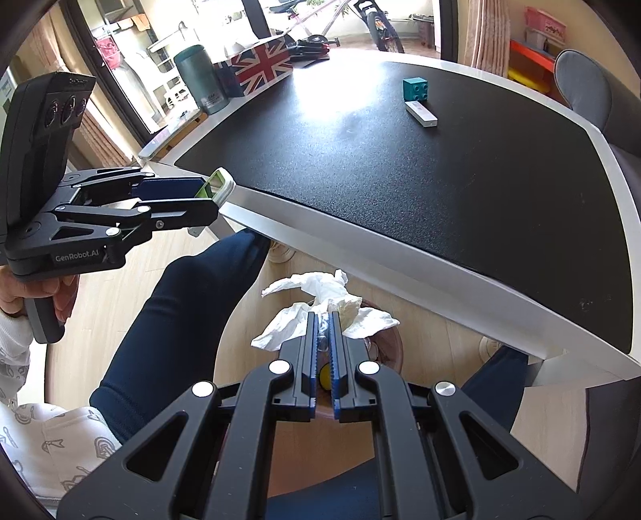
Q1. How far would I have to move to get from the spot at pixel (434, 135) to the spot at pixel (501, 196) in a straight line (millimeters)? Just the number.
A1. 107

Q2. Compute the depth of the spot at pixel (434, 135) in camera coordinates. Answer in millimeters. Just the number.
A2. 234

Q3. Estimate depth: the spot at pixel (502, 203). Answer in millimeters. Just the number.
A3. 174

Q4. farther from camera: the spot at pixel (478, 88) or the spot at pixel (331, 156)?
A4. spot at pixel (478, 88)

